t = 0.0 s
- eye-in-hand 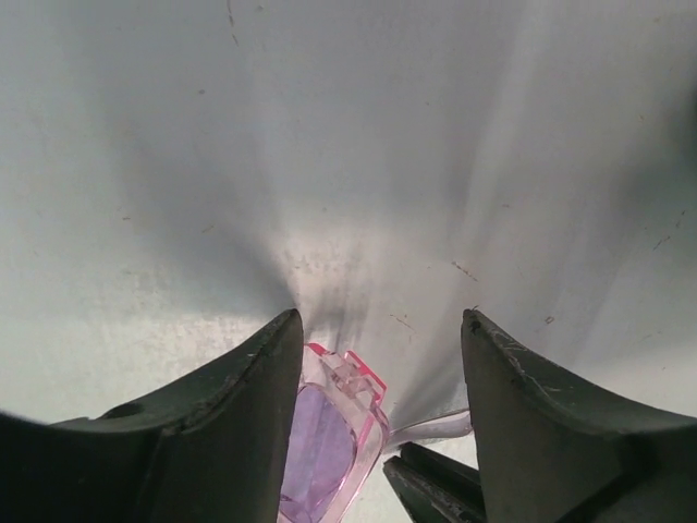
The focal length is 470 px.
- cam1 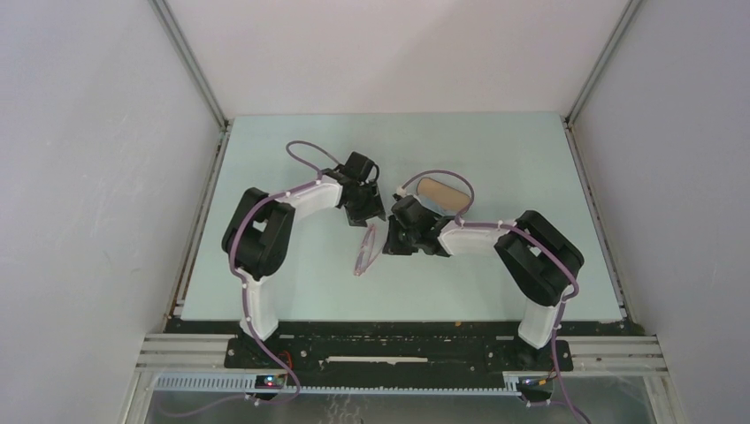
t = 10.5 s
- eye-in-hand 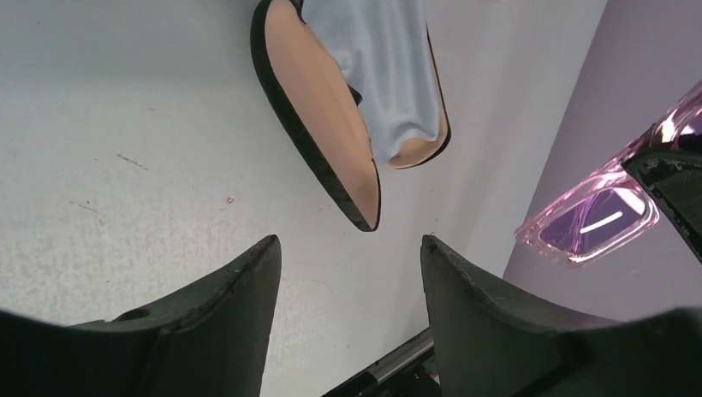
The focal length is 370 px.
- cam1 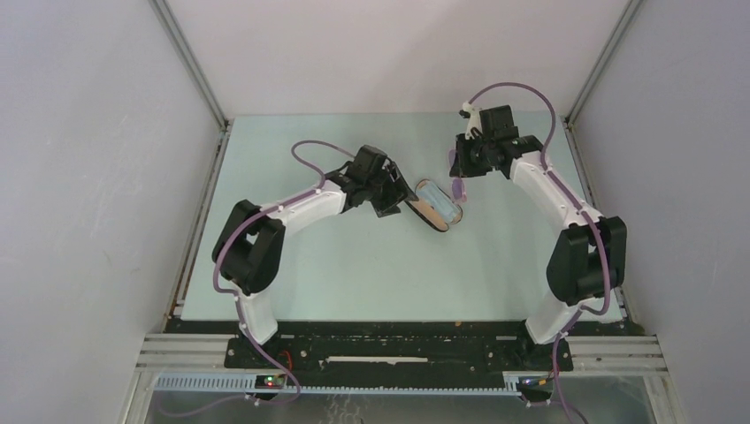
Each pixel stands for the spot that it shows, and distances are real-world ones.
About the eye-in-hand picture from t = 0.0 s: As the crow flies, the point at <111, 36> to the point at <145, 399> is 0.074 m.
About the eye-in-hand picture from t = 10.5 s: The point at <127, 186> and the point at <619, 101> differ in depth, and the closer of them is the point at <127, 186>.
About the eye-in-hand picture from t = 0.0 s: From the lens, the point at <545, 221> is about 0.163 m away.
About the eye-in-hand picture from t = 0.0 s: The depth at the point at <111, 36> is 0.101 m.
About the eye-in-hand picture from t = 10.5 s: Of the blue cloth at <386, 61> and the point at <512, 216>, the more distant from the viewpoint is the point at <512, 216>.
